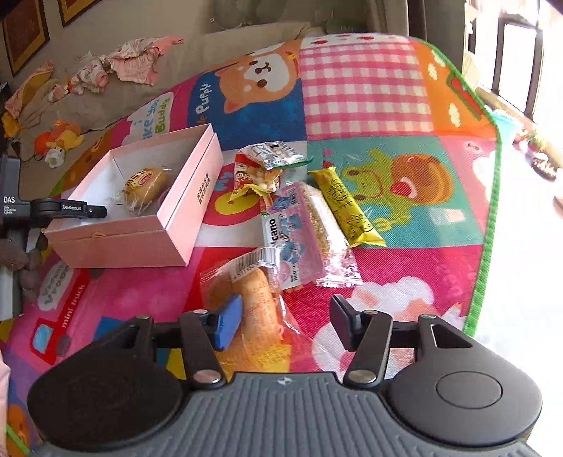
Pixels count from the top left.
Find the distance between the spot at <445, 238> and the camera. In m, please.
0.233
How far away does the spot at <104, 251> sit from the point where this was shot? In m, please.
0.238
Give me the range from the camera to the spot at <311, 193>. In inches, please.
10.3
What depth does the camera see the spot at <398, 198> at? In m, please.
0.280
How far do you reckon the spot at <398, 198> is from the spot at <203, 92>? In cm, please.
36.1
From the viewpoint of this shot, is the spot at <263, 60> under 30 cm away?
no
